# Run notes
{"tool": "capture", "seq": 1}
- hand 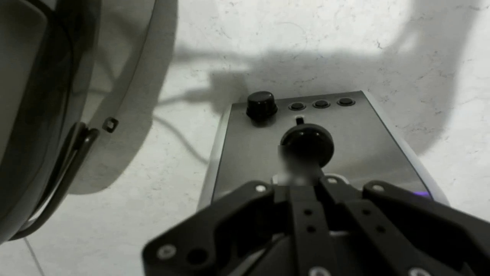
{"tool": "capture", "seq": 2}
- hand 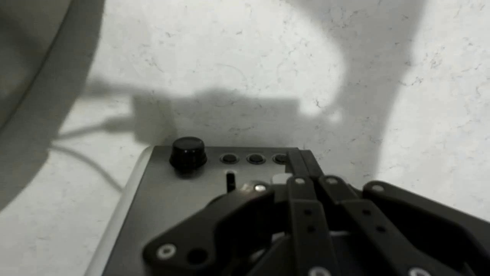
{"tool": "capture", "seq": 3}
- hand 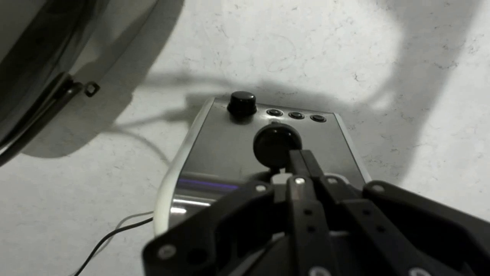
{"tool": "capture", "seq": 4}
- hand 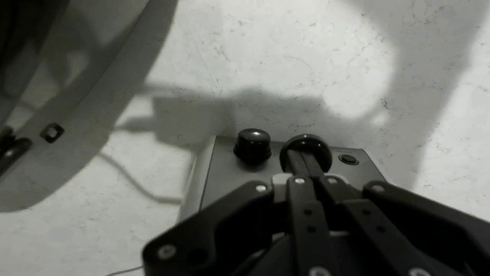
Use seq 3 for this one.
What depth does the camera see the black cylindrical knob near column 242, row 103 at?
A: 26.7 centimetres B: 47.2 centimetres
A
